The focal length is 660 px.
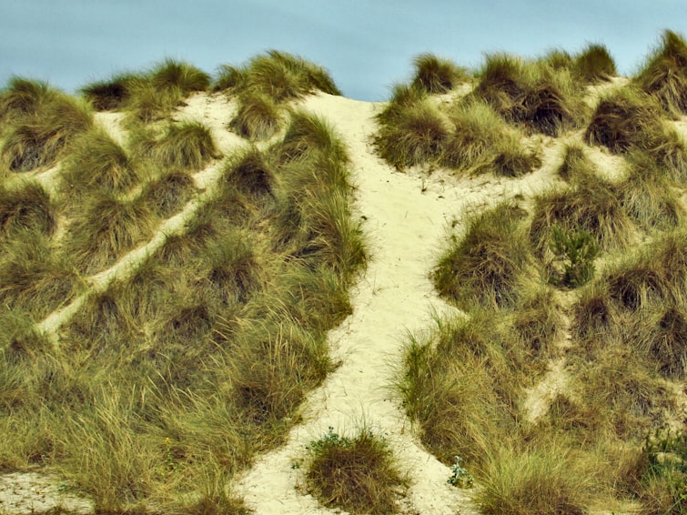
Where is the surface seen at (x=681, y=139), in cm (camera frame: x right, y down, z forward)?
(502, -176, 1025)

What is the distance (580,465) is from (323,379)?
277cm

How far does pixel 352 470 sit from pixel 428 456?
38.6 inches

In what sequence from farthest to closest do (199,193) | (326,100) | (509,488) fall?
1. (326,100)
2. (199,193)
3. (509,488)

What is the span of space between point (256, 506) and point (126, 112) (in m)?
9.51

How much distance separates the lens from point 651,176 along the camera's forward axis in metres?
9.65

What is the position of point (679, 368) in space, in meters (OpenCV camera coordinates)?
(3.63, 1.21, 7.44)

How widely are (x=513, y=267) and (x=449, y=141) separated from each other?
10.3ft

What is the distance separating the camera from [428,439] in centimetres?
652

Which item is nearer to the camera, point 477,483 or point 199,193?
point 477,483

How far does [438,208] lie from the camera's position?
10.1m

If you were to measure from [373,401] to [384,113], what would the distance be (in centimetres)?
668

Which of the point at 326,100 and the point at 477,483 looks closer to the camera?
the point at 477,483

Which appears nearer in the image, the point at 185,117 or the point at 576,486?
the point at 576,486

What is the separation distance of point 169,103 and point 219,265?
5.11 meters

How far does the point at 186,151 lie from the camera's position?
446 inches

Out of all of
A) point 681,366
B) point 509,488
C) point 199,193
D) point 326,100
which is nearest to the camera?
point 509,488

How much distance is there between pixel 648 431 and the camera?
6.93m

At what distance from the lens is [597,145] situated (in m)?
10.8

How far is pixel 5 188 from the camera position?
10915 mm

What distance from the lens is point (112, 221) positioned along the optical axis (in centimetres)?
1011

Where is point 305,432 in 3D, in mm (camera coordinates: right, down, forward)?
(-383, 1744, 6601)

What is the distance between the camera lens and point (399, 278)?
885 cm
